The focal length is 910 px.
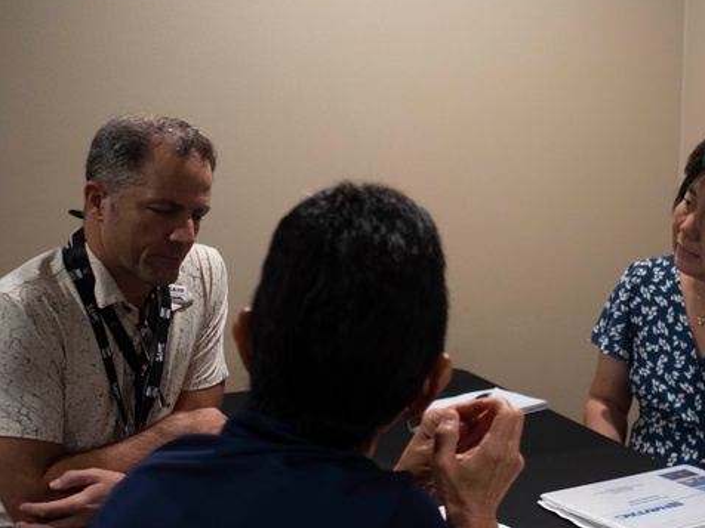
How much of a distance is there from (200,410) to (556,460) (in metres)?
0.75

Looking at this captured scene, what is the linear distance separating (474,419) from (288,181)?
191cm

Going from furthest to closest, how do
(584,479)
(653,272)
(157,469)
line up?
(653,272), (584,479), (157,469)

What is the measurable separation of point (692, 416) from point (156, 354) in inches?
45.8

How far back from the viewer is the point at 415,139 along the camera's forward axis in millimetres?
3162

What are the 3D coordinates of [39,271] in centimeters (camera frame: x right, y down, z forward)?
(-56, 2, 176)

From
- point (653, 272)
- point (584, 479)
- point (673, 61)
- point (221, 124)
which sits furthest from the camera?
point (673, 61)

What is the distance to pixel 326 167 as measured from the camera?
3.08 meters

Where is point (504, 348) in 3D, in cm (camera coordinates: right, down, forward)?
(57, 32, 336)

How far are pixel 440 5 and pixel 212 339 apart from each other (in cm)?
163

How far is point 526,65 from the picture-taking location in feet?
10.8

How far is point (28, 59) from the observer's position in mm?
2797

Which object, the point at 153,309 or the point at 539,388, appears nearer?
the point at 153,309

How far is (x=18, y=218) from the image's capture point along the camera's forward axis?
282 cm

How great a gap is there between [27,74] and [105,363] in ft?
4.36

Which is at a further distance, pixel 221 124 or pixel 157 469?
pixel 221 124

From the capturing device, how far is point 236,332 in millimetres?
1010

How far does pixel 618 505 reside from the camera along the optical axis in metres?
1.54

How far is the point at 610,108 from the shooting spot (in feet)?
11.2

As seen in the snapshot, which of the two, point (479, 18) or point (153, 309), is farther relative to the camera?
point (479, 18)

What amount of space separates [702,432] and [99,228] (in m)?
1.34

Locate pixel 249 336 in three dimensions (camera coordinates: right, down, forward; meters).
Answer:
(-0.10, 0.08, 0.97)

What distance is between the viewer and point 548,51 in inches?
130
